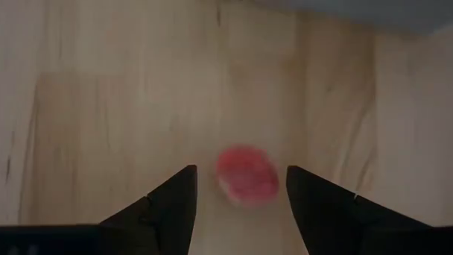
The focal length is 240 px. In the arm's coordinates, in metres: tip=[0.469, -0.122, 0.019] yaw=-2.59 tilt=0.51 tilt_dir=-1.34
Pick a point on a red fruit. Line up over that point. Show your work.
Red fruit: pixel (246, 172)
Going straight down, the gripper lands at: (232, 176)
Gap right in the picture ≈ 0.008 m
Gap up in the picture ≈ 0.002 m
Picture right, in the arm's axes = (cos(yaw), sin(yaw)) = (cos(-2.59), sin(-2.59)) = (-0.852, -0.524)
Picture up, in the arm's axes = (-sin(yaw), cos(yaw)) = (0.524, -0.852)
Move = gap right * picture right + gap up * picture up = 0.008 * (-0.852, -0.524) + 0.002 * (0.524, -0.852) = (-0.006, -0.006) m
New position = tip + move = (0.469, -0.122) + (-0.006, -0.006) = (0.463, -0.128) m
Length of the move = sqrt((-0.006)^2 + (-0.006)^2) = 0.008 m
Lined up before the move (within 0.02 m)? 0.008 < 0.02, so yes
